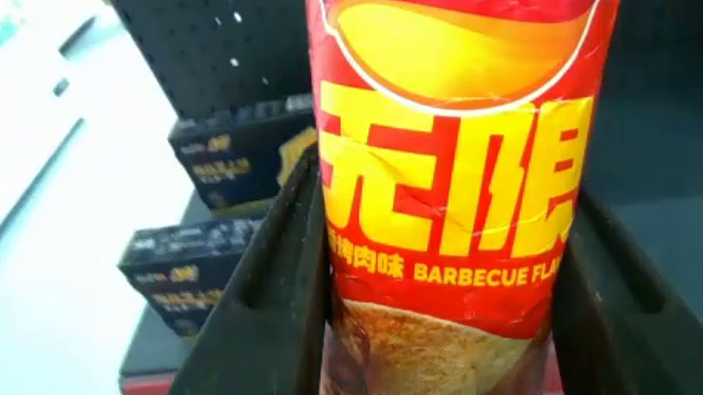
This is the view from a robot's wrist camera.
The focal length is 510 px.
Query: What's the camera depth reading for the spot at pixel column 147, row 391 (metres)? Answer in JSON.
Result: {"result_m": 0.44}
Query: Tell me which of the spot at pixel column 110, row 341 and the spot at pixel column 20, row 141 sits nearer to the lens. Answer in JSON.
Result: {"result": "spot at pixel column 110, row 341"}
Query: What's the distance to the spot at pixel column 134, row 175 from the camera position (metres)? Answer in JSON.
Result: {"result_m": 2.15}
Query: Which has more distance from the camera: the spot at pixel column 116, row 205 or the spot at pixel column 195, row 0? Answer in JSON.
Result: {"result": "spot at pixel column 116, row 205"}
